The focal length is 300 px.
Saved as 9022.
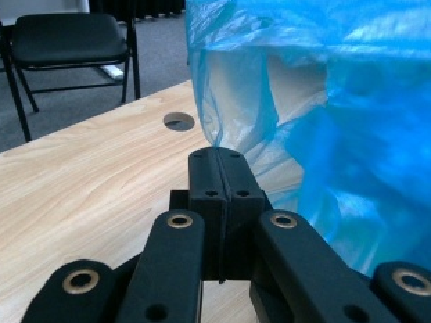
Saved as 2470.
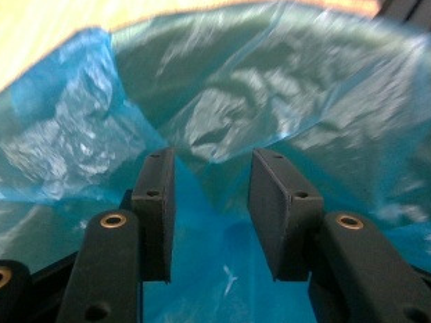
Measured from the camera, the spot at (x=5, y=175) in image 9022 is 33.8 cm away.
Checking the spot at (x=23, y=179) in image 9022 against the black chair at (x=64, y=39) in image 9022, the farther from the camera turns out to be the black chair at (x=64, y=39) in image 9022.
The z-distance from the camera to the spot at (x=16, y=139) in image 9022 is 119.6 cm.
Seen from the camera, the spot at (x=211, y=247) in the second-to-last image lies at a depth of 8.2 cm.
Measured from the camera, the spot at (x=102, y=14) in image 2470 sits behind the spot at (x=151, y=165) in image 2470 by 27.2 cm.
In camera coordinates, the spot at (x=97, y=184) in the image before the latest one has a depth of 35.1 cm.
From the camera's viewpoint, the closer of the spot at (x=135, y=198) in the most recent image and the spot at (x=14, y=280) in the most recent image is the spot at (x=14, y=280) in the most recent image.
